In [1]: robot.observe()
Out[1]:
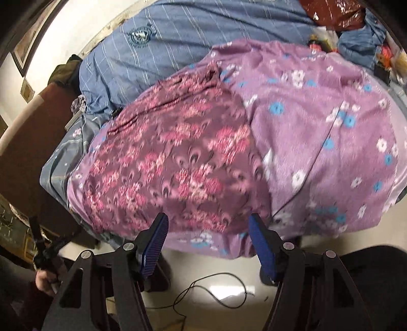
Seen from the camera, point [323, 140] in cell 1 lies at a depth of 16.1 cm.
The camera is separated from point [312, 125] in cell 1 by 17.6 cm.
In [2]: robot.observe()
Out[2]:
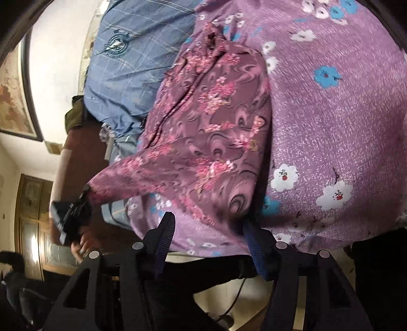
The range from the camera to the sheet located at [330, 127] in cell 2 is 8.1 cm.
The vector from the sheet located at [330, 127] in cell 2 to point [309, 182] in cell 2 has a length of 4.4 cm.
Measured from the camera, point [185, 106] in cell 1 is 30.9 cm away.
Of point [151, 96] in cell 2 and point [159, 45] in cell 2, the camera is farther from point [151, 96] in cell 2.
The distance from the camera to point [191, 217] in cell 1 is 24.6 cm.
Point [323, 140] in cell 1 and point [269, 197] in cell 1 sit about 10.9 cm from each other.
